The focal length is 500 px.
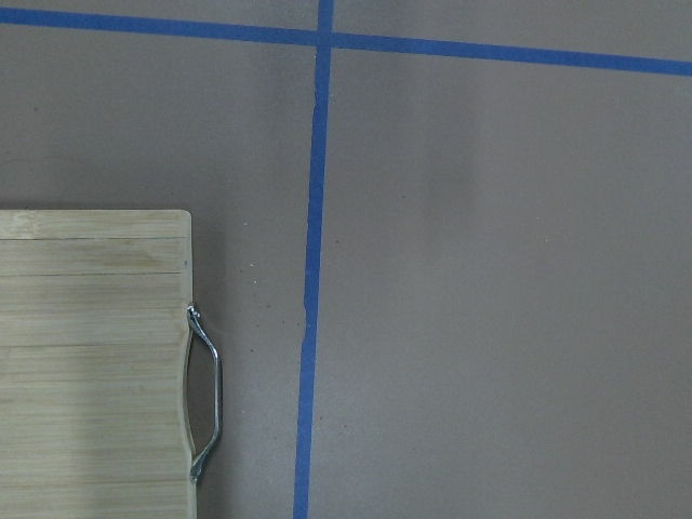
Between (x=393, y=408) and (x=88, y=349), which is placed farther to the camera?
(x=393, y=408)

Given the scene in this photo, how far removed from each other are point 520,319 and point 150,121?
11.58 inches

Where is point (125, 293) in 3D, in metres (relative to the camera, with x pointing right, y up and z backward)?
(-0.142, -0.023, -0.321)

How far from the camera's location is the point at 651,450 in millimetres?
375

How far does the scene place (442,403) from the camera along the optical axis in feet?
1.18

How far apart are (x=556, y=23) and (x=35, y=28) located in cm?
35.8

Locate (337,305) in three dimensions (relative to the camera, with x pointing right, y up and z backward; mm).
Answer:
(-6, -34, -352)

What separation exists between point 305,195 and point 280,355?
113 millimetres

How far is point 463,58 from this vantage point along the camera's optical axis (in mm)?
352

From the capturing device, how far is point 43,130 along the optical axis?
13.02 inches

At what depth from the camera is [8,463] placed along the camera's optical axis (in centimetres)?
31.8

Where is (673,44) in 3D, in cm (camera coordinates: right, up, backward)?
(24.0, 15.7, -36.4)

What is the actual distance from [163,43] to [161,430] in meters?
0.26

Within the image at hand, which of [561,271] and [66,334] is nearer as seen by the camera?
[66,334]

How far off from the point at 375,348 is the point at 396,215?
0.314 feet

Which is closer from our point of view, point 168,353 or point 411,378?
point 168,353

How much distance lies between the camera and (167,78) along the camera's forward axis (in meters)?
0.34

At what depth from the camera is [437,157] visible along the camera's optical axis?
0.35 metres

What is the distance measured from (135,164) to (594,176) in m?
0.32

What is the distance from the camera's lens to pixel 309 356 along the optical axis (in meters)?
0.35

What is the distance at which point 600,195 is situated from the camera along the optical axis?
0.36m
